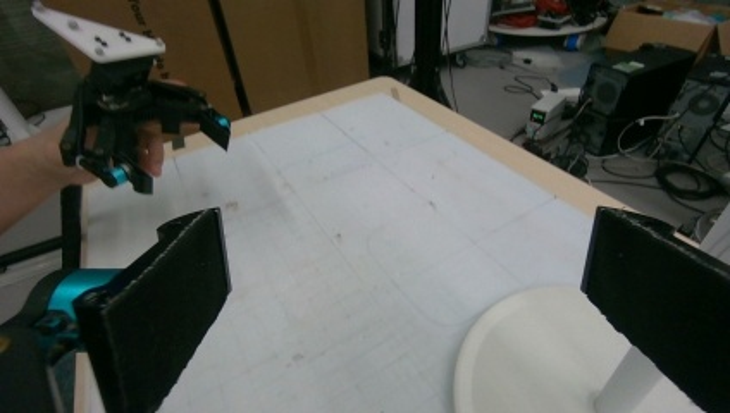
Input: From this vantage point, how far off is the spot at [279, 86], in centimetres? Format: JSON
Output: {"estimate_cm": 205}
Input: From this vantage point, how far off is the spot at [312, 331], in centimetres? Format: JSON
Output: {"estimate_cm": 33}
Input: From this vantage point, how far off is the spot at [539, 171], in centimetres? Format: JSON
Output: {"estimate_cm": 51}
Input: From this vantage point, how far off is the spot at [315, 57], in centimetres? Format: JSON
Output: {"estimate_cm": 206}
